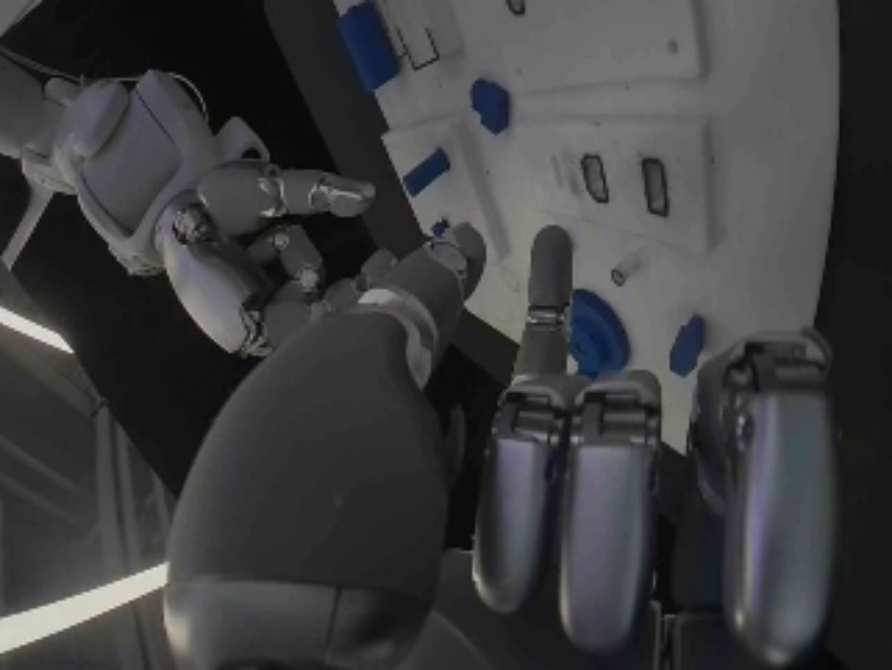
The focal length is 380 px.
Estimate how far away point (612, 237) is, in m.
0.212
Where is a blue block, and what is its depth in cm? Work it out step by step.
Position in the image: (359, 29)
Endpoints: (353, 10), (383, 81)
Size in pixels = sqrt((383 - 353)**2 + (81 - 10)**2) = 77 px
Actual size ~ 5.5 cm
Distance from the camera = focal length * actual size / size in pixels = 380 * 5.5 / 77 = 27.1 cm
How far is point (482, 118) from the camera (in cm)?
22.7
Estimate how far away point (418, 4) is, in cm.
19.8
